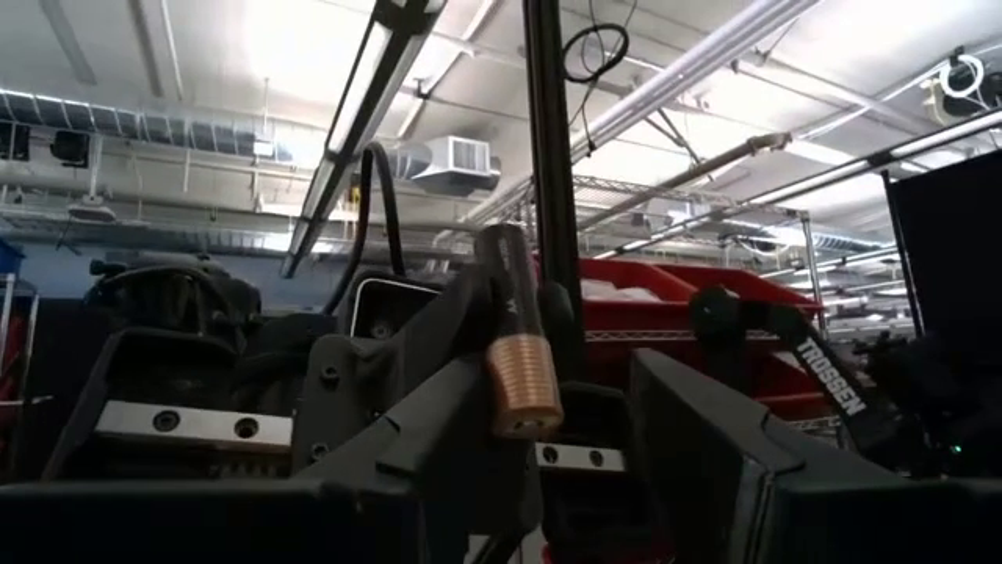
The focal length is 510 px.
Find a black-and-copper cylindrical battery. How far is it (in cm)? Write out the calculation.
Location: (520, 357)
Edge pixels: (507, 224), (530, 437)
Size in the image = √((530 - 507)² + (437 - 224)²) = 214 px
Actual size ≈ 4.7 cm
Distance = focal length × actual size / size in the image = 510 × 4.7 / 214 = 11.2 cm
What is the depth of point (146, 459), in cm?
14.2
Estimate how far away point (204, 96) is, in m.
3.271
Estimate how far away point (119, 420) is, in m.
0.136
